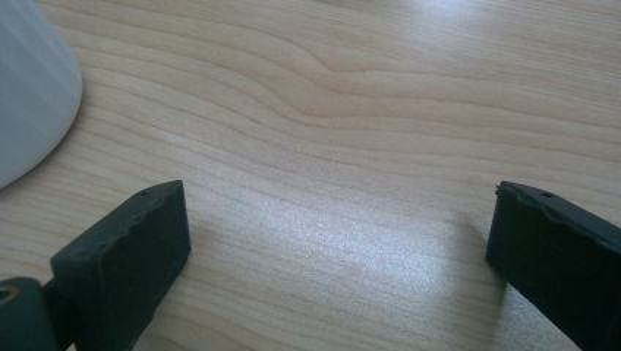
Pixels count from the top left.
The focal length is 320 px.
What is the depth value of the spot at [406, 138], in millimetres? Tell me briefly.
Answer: The spot at [406, 138] appears at a camera distance of 117 mm.
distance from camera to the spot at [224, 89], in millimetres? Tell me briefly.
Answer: The z-distance from the camera to the spot at [224, 89] is 127 mm.
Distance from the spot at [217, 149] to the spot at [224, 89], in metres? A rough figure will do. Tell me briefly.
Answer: As the crow flies, the spot at [224, 89] to the spot at [217, 149] is 0.03 m.
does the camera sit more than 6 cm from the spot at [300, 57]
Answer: Yes.
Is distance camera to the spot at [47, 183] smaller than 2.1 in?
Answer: No.
